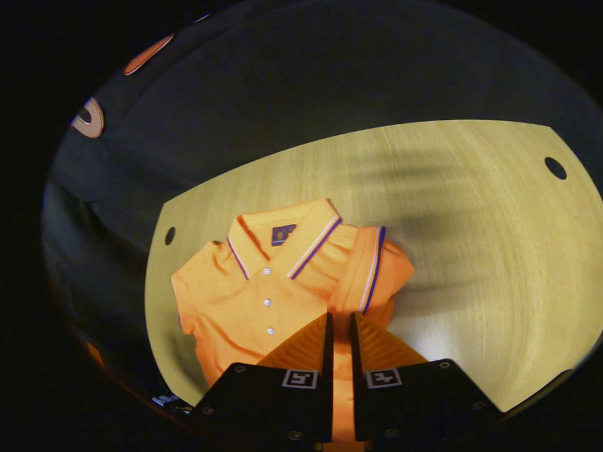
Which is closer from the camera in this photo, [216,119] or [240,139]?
[216,119]

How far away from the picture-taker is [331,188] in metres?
0.273

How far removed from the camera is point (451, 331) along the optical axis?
0.415 feet

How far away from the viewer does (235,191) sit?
36.9 cm

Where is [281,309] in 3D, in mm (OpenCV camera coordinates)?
(-28, 112, 222)

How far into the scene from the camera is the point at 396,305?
0.169 metres

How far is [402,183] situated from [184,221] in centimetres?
44.8

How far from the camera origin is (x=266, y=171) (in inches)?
13.99

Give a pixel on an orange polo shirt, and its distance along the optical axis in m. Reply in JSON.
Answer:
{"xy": [247, 301], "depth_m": 0.246}

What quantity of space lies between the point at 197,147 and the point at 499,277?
531mm

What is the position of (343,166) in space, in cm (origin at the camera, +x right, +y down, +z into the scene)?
(6.0, -10.2, 28.2)

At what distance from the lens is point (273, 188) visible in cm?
32.5

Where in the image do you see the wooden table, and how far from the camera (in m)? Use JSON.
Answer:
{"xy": [498, 251], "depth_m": 0.133}

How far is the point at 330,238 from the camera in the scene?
242 millimetres

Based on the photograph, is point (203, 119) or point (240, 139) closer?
point (203, 119)

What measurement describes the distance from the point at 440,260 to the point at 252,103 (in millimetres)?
349

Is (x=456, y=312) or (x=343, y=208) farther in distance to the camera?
(x=343, y=208)

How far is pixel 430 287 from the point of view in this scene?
15.9 cm

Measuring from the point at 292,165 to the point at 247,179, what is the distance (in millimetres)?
97

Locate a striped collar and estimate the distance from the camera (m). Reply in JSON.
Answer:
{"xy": [297, 242], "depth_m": 0.246}
